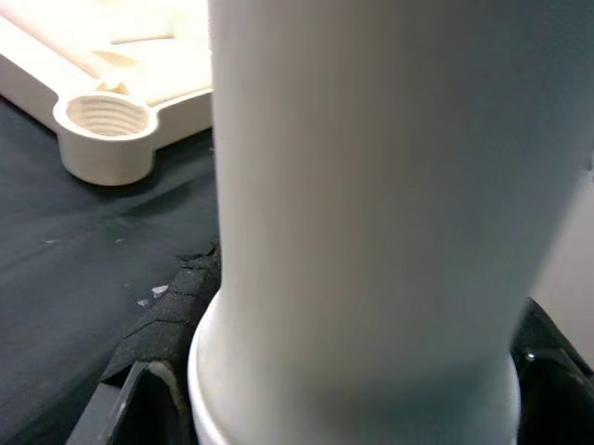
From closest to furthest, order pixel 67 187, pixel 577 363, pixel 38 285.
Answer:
1. pixel 577 363
2. pixel 38 285
3. pixel 67 187

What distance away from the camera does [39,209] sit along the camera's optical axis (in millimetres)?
219

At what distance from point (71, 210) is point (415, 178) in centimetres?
23.7

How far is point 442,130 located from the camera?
42 mm

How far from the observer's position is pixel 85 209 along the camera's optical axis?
0.761ft

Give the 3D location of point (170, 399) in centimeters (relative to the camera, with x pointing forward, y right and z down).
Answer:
(6.1, -2.1, 2.9)

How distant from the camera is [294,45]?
1.64 inches

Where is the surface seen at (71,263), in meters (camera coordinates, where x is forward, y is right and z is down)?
(0.200, -0.121, 0.022)

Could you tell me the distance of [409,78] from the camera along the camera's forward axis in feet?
0.131

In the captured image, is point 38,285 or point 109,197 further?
point 109,197

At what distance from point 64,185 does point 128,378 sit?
8.87 inches

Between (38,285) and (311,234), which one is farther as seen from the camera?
(38,285)

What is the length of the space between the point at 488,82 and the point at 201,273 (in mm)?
60

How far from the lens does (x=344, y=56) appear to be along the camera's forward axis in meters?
0.040

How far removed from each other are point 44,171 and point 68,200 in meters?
0.033

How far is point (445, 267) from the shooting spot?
5.1 centimetres

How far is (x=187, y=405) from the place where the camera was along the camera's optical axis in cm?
6.2

